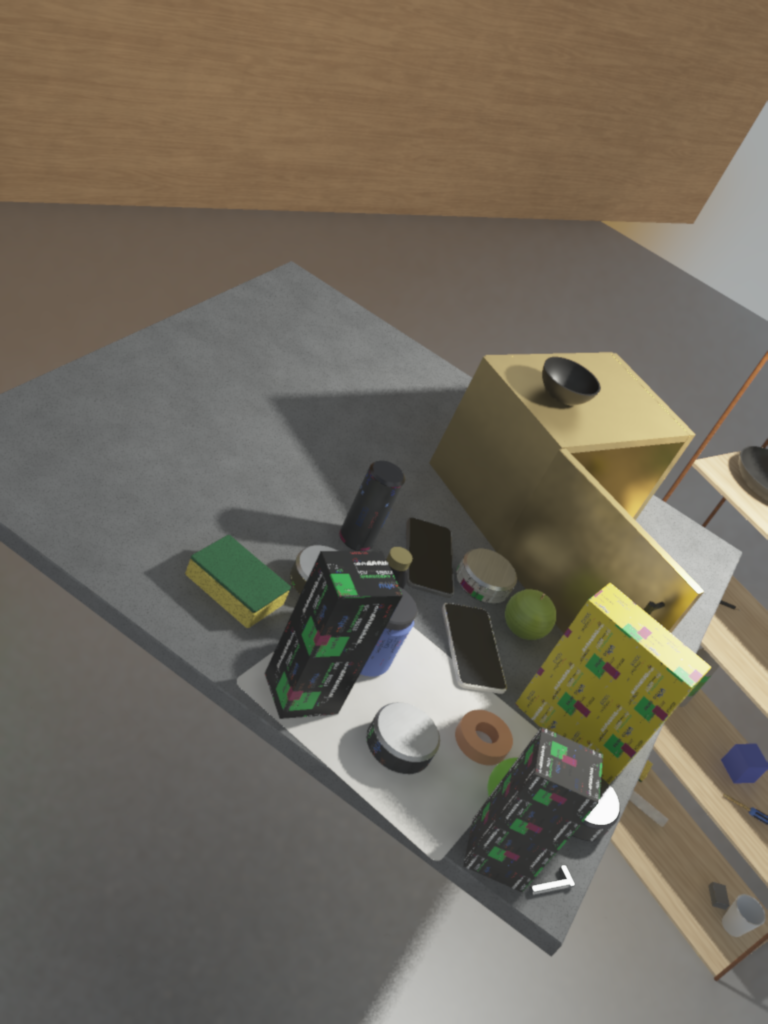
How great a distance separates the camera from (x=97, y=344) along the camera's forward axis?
3.218 metres

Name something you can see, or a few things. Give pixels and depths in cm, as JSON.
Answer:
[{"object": "can", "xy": [486, 576], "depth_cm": 153.9}]

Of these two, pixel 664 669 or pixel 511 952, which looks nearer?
pixel 664 669

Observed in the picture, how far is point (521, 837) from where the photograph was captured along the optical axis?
3.775 ft

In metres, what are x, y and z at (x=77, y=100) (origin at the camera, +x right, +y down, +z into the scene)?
(-1.003, -1.346, 3.504)

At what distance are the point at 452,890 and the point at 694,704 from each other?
0.734 m

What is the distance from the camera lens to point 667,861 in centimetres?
253.0

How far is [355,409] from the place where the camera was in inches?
70.66

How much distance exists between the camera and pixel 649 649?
1.267 m

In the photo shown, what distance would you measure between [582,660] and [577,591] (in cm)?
21.2

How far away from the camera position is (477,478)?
5.464 ft

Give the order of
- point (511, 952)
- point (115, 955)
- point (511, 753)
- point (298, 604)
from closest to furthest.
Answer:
point (298, 604)
point (511, 753)
point (115, 955)
point (511, 952)

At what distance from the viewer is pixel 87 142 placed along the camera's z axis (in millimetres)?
3631

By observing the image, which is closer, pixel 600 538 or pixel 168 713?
pixel 600 538

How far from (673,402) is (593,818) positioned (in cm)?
328.9

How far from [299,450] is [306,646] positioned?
52.1 cm

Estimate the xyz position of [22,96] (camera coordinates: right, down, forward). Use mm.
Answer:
(-1145, -1316, 3393)

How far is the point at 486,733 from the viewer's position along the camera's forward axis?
1.361 m
